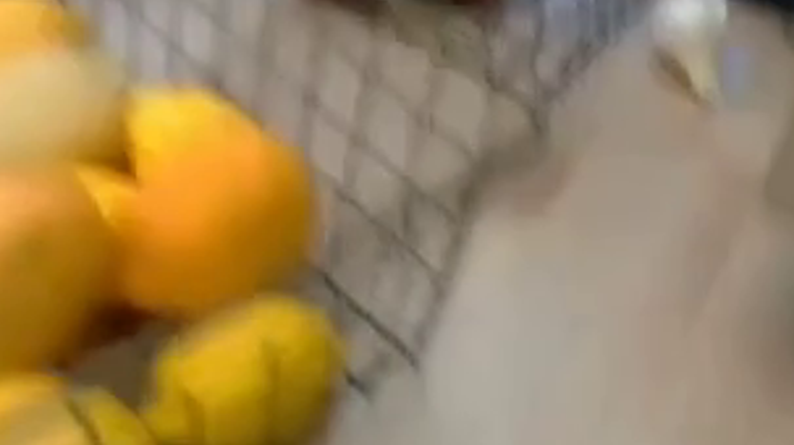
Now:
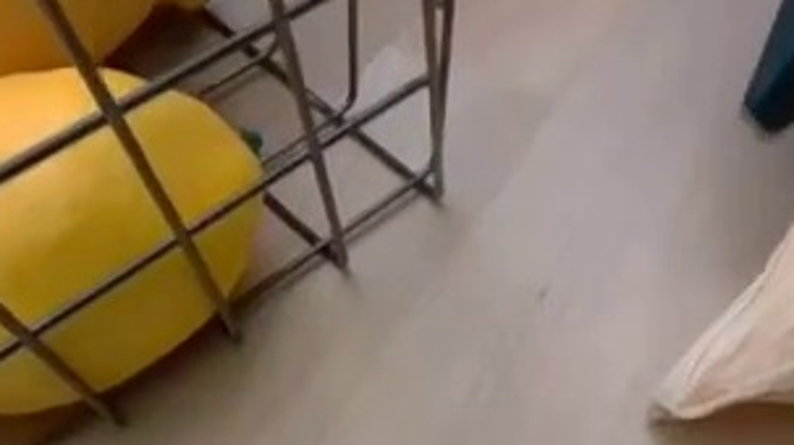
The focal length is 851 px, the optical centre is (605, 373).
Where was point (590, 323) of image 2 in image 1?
[496, 431]
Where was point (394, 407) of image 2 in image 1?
out of view
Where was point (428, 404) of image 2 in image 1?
out of view
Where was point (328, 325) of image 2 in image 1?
[366, 421]
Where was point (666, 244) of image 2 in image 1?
[534, 395]
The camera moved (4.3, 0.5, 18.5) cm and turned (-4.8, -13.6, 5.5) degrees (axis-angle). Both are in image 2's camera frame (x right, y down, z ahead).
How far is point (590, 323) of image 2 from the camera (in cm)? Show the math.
Match in image 1: (496, 431)
Lens distortion: small
Without the rotation = (496, 431) rotated by (4.8, 13.6, -5.5) degrees = (701, 360)
Disparity in x = 701 - 590 = 111 px
Pixels from centre = 701 - 605 = 96 px
Depth = (focal length × move right - pixels from centre × move ahead) / disparity = (851 × 4.3 - 96 × 18.5) / 111 = (3659.3 - 1776) / 111 = 1883.3 / 111 = 17.0 cm
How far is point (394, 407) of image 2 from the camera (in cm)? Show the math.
Match in image 1: out of view, so can't triangulate
Estimated depth ≈ 16.1 cm
